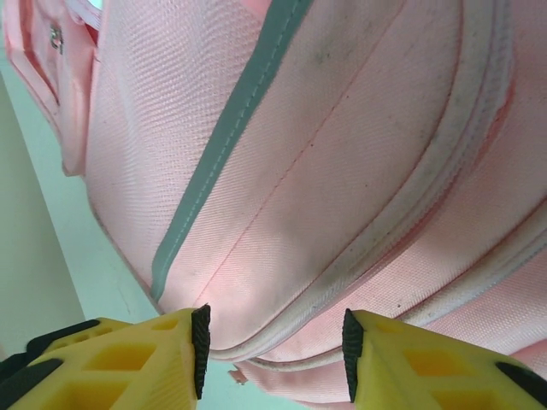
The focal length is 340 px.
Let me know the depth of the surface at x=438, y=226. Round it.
11 cm
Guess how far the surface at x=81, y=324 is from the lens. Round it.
22 cm
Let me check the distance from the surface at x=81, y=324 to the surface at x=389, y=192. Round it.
21 cm
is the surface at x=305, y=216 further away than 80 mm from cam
yes
